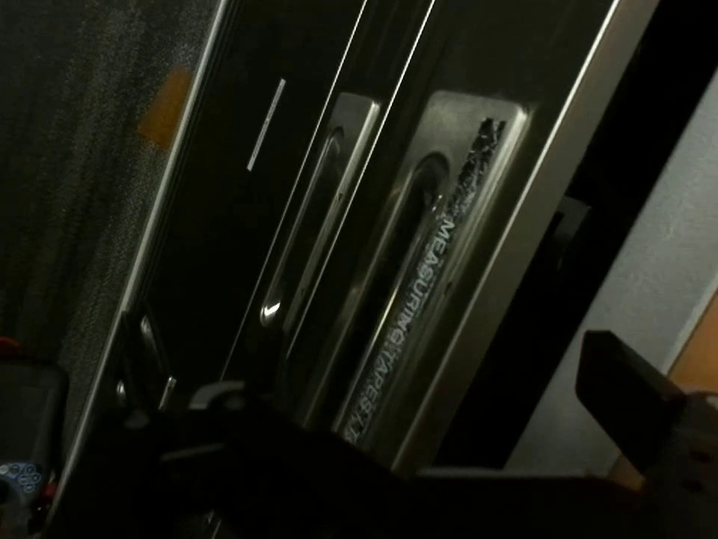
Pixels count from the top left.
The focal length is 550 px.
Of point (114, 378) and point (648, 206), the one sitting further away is point (114, 378).
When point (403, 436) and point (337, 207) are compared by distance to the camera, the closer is point (403, 436).
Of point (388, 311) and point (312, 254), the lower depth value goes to point (388, 311).
